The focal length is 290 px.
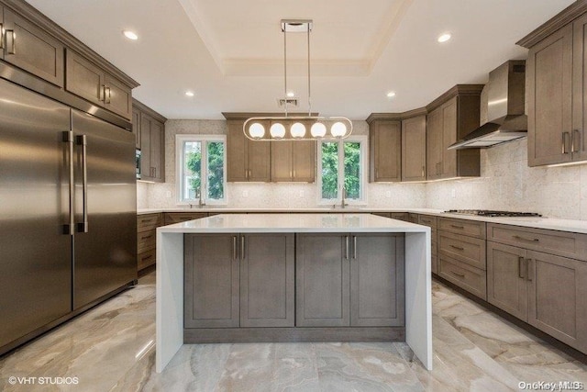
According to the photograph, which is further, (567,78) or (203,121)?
(203,121)

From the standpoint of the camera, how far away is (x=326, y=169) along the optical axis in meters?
5.20

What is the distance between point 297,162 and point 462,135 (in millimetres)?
2411

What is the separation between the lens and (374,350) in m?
2.06

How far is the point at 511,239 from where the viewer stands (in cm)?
242

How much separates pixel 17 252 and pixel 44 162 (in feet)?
2.22

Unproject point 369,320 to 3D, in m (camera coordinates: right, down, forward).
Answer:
(0.57, 0.95, 2.17)

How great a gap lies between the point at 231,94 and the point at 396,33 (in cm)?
222

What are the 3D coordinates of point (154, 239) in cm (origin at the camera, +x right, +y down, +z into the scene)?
(-208, 65, 427)

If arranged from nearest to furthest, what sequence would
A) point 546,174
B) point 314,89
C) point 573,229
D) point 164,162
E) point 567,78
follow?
point 573,229
point 567,78
point 546,174
point 314,89
point 164,162

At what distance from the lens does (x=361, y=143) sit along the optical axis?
17.1ft

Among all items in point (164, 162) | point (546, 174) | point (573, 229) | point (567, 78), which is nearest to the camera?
point (573, 229)

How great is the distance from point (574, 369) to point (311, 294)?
5.72 feet

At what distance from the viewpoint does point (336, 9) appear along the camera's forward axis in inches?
96.2

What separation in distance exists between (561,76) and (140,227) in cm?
469

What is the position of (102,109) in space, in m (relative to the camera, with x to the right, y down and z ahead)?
(-1.93, -0.87, 2.88)

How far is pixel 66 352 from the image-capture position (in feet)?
6.76

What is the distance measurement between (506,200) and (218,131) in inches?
173

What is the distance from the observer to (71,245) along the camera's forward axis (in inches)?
96.0

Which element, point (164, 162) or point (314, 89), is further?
point (164, 162)

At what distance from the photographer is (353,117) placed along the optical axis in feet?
16.5

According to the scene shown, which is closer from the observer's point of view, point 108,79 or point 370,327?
point 370,327

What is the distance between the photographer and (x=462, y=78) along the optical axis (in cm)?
341
